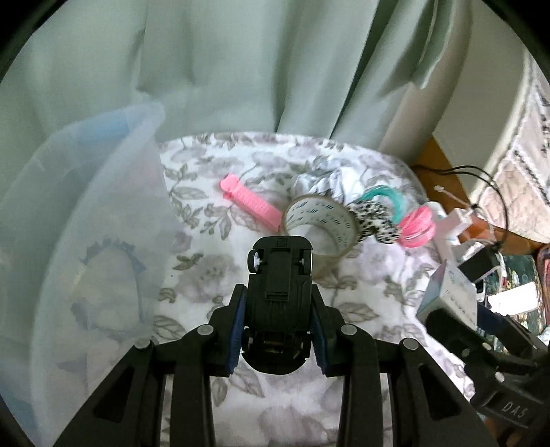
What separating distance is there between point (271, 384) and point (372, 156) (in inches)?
17.30

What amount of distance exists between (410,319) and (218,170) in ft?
1.169

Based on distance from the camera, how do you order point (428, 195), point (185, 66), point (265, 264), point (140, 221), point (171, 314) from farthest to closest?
1. point (428, 195)
2. point (185, 66)
3. point (171, 314)
4. point (140, 221)
5. point (265, 264)

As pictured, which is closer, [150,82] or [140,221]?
[140,221]

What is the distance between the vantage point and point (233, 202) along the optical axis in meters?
0.287

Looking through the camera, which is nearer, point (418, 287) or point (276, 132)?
point (418, 287)

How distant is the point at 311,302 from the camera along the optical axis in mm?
101

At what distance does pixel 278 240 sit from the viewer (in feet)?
0.389

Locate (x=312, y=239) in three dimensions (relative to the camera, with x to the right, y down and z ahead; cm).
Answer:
(4.9, 0.4, 26.4)

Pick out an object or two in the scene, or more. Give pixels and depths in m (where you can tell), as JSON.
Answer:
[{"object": "black toy car", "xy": [277, 285], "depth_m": 0.105}, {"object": "curtain", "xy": [241, 69], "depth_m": 0.257}, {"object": "translucent container", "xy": [86, 206]}]

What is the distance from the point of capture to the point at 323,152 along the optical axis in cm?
37.8

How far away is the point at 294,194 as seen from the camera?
0.853 feet

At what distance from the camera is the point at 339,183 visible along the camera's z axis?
0.235m

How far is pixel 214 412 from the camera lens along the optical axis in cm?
14.5

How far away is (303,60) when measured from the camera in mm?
234

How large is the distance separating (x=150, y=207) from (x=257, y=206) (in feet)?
0.433

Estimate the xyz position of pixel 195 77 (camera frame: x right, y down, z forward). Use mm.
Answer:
(-129, -259, 255)

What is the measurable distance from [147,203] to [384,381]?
0.303m
